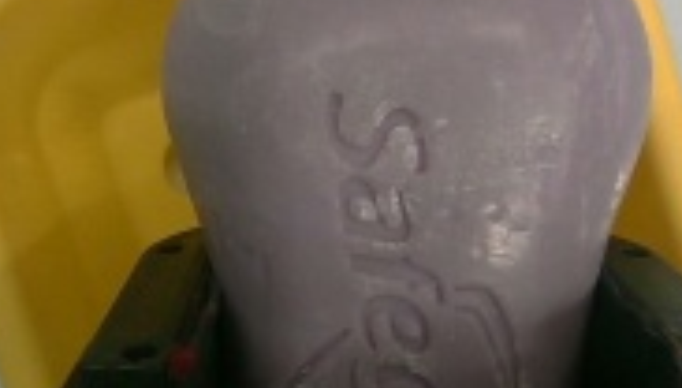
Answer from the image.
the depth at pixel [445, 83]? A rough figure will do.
3 in.

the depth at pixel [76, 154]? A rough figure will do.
5 in.

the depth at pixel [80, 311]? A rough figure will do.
4 in.

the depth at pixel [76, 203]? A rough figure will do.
5 in.

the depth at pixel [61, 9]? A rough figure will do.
4 in.

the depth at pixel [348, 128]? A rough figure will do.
3 in.

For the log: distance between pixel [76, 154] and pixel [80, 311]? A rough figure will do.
1 in.

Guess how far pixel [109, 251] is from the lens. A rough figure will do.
5 in.

